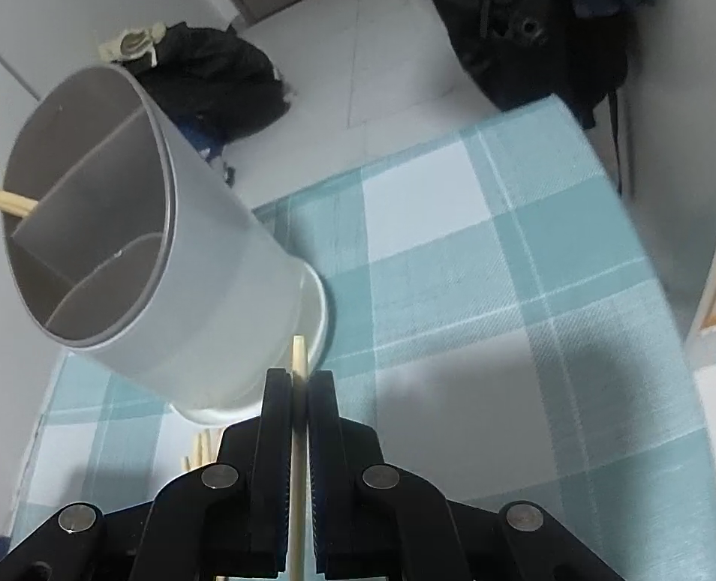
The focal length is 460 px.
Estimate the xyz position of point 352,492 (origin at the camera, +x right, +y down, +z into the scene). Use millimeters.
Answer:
(0, 37, 80)

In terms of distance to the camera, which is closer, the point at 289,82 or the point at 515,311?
the point at 515,311

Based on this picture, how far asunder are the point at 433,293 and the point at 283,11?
95.95 inches

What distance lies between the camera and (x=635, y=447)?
0.483 ft

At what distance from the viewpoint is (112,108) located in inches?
7.29

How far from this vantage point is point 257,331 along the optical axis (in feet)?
0.673

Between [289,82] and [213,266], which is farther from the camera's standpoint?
[289,82]

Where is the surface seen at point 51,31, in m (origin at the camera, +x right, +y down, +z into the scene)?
(-0.983, -0.849, 1.089)

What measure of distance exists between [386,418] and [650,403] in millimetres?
117

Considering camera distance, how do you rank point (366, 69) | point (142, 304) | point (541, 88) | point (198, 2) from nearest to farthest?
1. point (142, 304)
2. point (541, 88)
3. point (366, 69)
4. point (198, 2)

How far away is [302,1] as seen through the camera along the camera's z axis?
2083 mm

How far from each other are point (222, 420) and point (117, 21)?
5.958ft

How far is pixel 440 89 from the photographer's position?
3.551ft

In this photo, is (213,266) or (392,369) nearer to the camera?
(213,266)

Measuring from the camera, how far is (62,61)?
3.714 ft

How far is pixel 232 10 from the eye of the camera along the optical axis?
2.147 meters

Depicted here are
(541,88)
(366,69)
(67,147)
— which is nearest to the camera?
(67,147)

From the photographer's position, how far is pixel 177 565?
56 millimetres

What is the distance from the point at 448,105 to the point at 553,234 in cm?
92.1

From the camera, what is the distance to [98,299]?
178 millimetres

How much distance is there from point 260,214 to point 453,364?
0.207 m

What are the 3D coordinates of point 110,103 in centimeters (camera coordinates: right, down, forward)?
(-11.6, -8.9, 18.4)

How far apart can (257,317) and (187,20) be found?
2221 mm
